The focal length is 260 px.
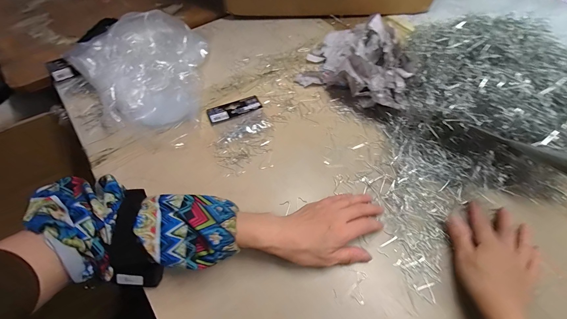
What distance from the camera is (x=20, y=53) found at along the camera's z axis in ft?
1.770

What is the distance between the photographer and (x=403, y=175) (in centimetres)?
39.9

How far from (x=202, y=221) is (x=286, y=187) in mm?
153

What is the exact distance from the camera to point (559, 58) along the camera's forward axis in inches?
12.62

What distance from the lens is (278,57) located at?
572 millimetres

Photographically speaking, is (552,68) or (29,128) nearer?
(552,68)

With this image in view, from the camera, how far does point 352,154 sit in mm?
433

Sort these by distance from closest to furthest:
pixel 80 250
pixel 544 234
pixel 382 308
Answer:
pixel 80 250
pixel 382 308
pixel 544 234

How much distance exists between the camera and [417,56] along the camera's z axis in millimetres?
416

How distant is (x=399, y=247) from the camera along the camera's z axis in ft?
1.141

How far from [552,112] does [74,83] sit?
0.770m

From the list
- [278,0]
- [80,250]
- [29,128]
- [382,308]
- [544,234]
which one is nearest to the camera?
[80,250]

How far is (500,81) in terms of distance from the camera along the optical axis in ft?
1.095

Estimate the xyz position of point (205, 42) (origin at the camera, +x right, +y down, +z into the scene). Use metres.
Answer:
(-0.174, -0.260, 0.571)

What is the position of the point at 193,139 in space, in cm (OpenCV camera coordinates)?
(-15.6, -3.5, 44.7)

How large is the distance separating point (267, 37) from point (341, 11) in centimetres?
21.0

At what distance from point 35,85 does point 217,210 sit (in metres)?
0.511

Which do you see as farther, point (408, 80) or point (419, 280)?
point (408, 80)

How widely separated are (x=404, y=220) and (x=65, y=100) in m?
0.626

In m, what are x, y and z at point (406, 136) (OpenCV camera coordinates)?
(0.202, -0.037, 0.422)

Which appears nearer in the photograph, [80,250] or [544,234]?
[80,250]

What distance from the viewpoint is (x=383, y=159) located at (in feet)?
1.386

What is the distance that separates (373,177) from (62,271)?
0.390 metres
